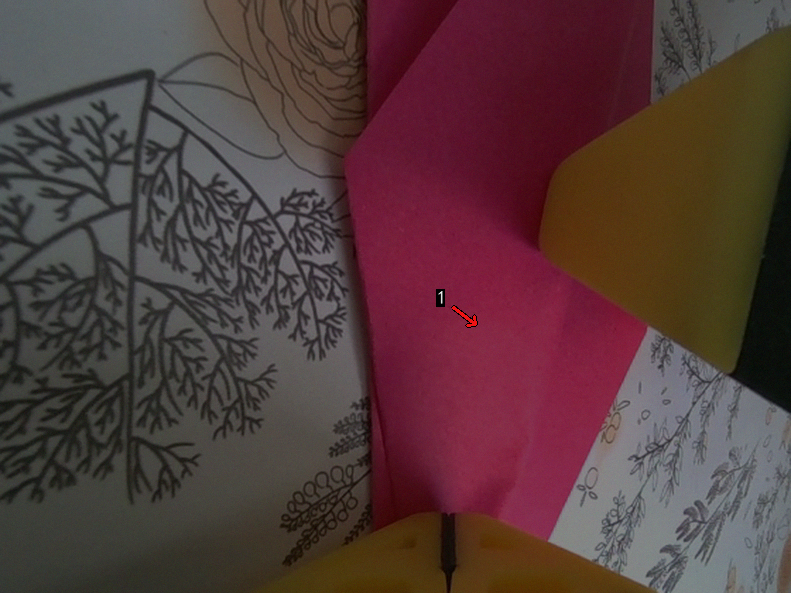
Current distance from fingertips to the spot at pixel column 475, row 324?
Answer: 3.7 cm
